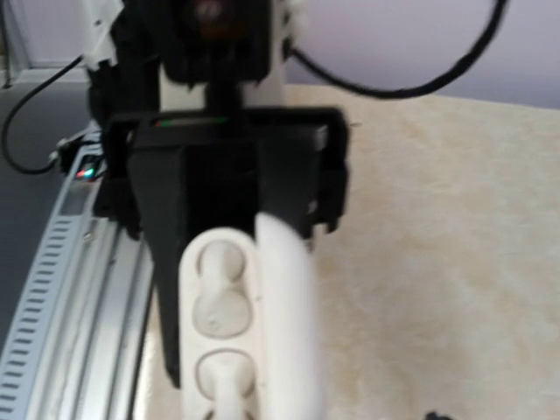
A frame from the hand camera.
[INFO] Euclidean distance the earbuds at column 219, row 297 to the spot at column 535, row 265: 46.0 cm
[INFO] distance from camera to the case at column 219, row 324: 11.5 cm
[INFO] greater camera distance (the spot at column 535, row 265, the earbuds at column 219, row 297): the spot at column 535, row 265
[INFO] camera proximity the spot at column 521, row 116 vs the spot at column 101, row 227: the spot at column 101, row 227
[INFO] distance camera to the spot at column 529, row 360: 38.4 cm
[INFO] camera depth of the spot at column 452, row 115: 62.6 cm
